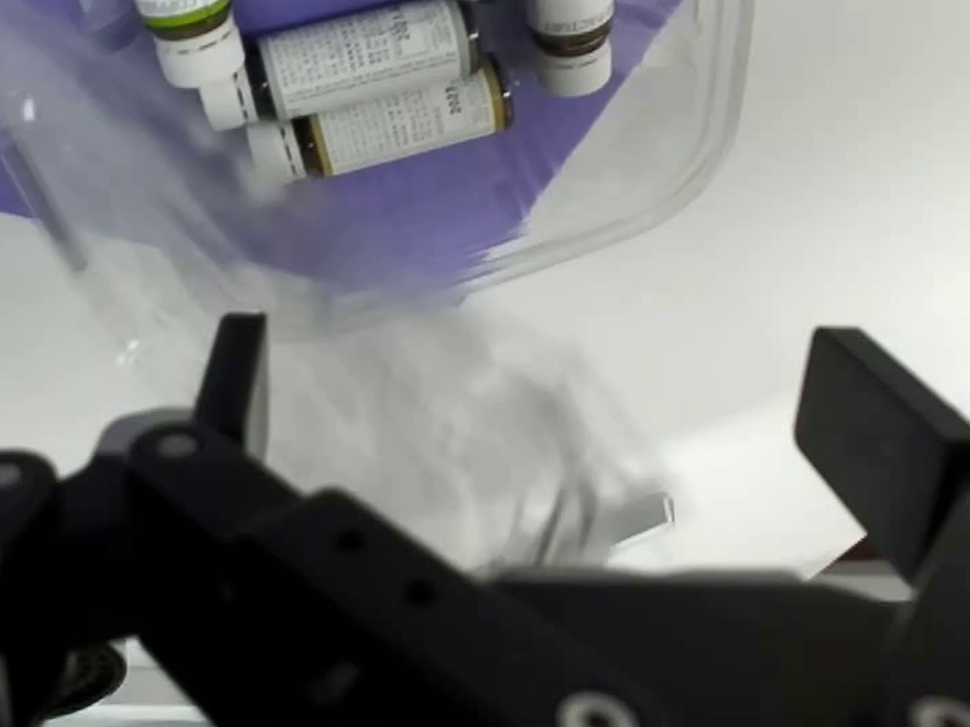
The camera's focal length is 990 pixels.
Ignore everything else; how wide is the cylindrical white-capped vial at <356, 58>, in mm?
23 mm.
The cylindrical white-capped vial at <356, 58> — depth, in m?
0.269 m.
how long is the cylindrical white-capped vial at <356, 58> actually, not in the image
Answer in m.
0.077 m.
